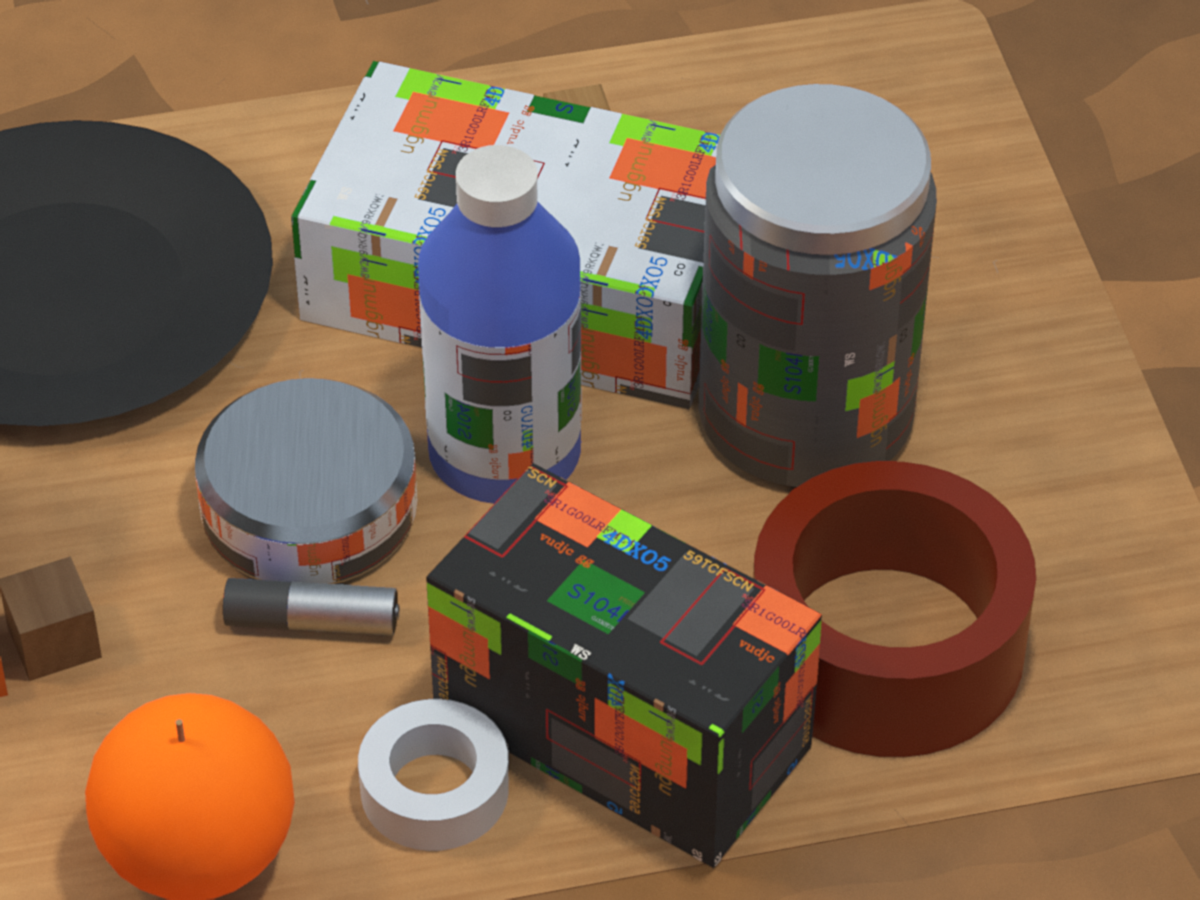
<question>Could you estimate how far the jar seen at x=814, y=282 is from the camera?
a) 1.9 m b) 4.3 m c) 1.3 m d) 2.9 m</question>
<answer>c)</answer>
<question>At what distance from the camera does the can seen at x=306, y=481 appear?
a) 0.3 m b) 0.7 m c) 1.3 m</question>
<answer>c)</answer>
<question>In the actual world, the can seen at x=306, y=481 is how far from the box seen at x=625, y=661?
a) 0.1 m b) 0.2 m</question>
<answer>b)</answer>
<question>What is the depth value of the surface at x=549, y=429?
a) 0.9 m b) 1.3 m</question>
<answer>b)</answer>
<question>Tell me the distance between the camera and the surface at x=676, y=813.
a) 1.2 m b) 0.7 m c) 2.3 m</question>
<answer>a)</answer>
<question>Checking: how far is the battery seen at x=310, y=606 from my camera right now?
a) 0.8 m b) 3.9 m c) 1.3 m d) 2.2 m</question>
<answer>c)</answer>
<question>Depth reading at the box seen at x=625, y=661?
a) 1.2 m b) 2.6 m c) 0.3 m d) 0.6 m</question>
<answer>a)</answer>
